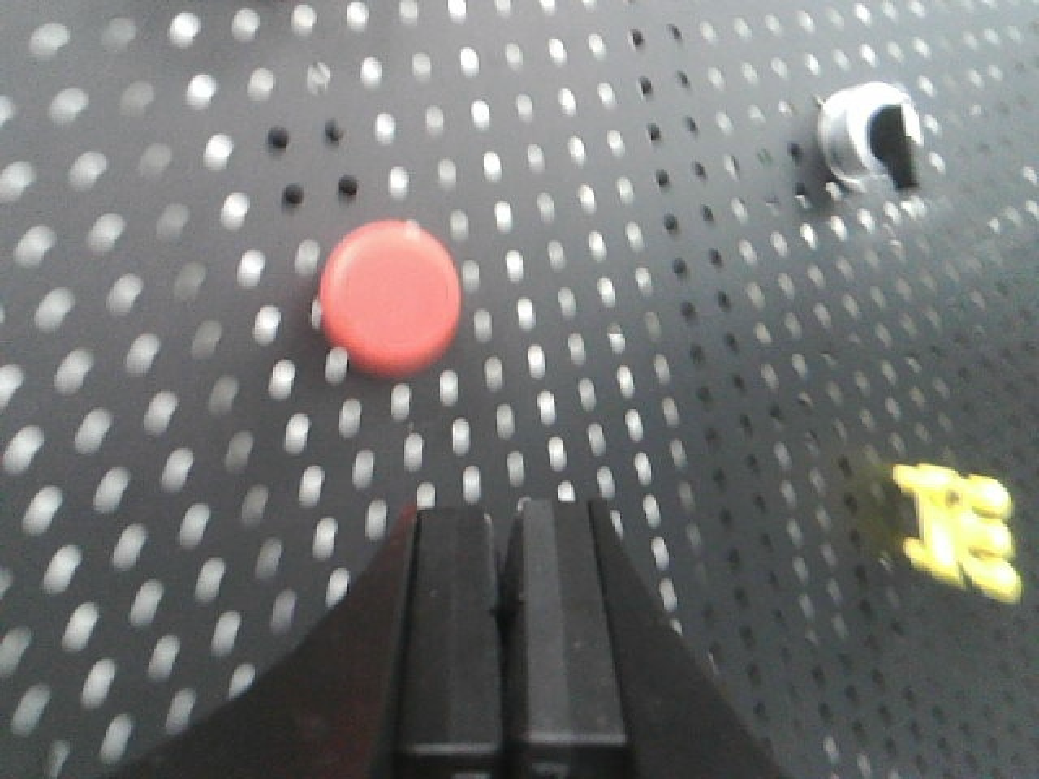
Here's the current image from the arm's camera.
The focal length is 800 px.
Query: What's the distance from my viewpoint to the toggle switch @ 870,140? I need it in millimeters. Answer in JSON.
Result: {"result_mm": 309}
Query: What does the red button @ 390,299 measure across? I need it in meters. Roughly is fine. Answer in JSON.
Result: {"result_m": 0.04}
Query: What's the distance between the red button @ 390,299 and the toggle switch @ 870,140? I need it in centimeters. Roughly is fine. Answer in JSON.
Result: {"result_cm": 20}
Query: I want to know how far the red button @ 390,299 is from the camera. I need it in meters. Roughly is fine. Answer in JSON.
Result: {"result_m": 0.22}
